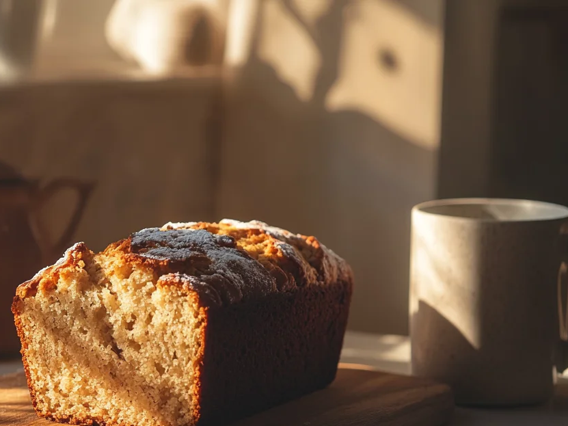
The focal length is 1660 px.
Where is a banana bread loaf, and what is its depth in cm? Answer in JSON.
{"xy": [184, 327], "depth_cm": 93.8}
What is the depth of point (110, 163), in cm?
147.4
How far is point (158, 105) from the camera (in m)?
1.496
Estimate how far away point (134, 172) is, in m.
1.498
